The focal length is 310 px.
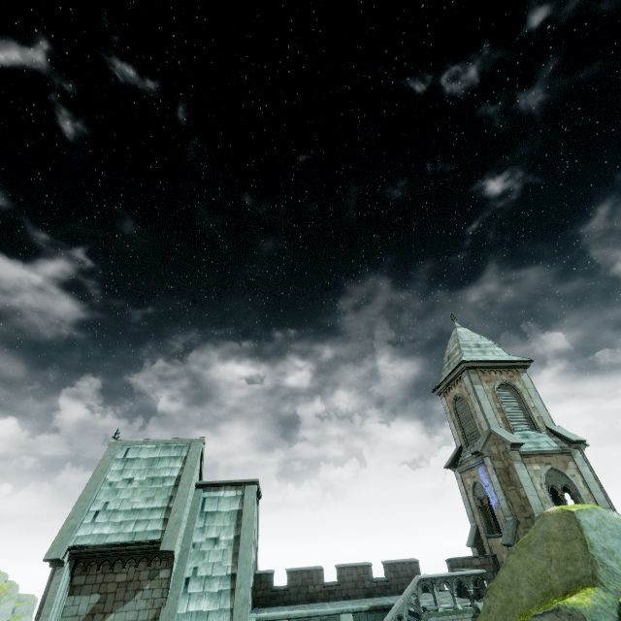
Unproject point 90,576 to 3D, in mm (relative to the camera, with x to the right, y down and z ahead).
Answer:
(-9815, 11895, 13867)

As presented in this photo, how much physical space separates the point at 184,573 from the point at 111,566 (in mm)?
3283

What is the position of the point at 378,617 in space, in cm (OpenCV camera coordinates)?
(353, 1586, 1603)

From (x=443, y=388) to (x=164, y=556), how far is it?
73.1 feet

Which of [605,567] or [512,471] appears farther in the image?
[512,471]

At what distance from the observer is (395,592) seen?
19.6 metres

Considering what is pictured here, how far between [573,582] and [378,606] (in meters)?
14.1

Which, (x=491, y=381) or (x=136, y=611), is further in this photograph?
(x=491, y=381)

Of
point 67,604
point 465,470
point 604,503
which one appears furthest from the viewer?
point 465,470

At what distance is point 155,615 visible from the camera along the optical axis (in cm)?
1330

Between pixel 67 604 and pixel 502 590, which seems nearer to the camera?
pixel 502 590

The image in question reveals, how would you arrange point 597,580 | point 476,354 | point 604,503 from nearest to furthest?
1. point 597,580
2. point 604,503
3. point 476,354

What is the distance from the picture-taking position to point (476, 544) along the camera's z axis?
66.6 ft

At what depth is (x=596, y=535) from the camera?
6.70 m

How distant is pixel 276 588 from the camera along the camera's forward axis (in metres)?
19.3

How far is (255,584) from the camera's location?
19.2 metres

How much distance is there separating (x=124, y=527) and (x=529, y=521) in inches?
844

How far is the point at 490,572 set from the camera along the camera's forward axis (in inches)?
702

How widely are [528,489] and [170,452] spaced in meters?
21.1

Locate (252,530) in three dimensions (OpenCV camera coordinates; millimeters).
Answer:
(-3030, 11535, 16297)

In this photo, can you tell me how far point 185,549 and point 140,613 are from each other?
262cm

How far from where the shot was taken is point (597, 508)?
7.23 meters

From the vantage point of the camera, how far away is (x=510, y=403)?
2220cm
